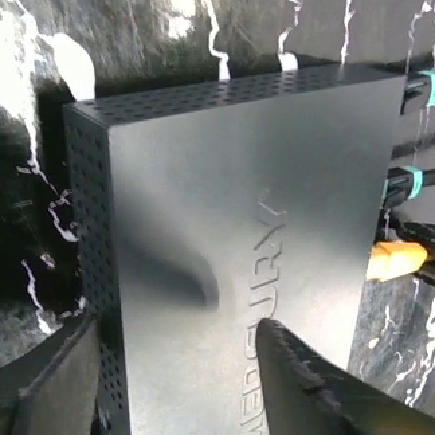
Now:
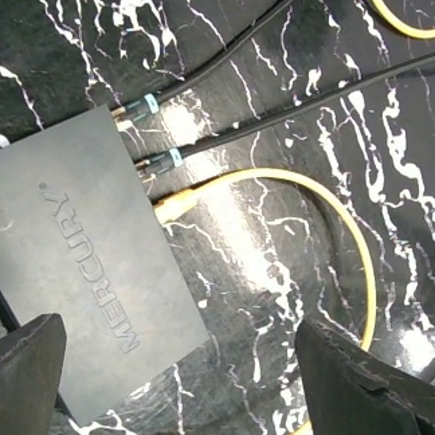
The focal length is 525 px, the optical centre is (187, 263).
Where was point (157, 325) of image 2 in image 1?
hidden
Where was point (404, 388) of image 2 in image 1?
on the gripper
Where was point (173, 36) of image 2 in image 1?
out of view
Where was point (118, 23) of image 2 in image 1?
out of view
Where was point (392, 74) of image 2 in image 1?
out of view
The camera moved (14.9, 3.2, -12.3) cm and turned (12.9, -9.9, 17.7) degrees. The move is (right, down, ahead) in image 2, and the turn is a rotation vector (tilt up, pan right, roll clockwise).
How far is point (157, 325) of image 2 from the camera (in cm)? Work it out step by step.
In image 1: hidden, so can't triangulate
Depth ≈ 32.0 cm
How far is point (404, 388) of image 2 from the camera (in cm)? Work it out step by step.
In image 1: it moves with the camera, so can't triangulate
Depth ≈ 9.4 cm
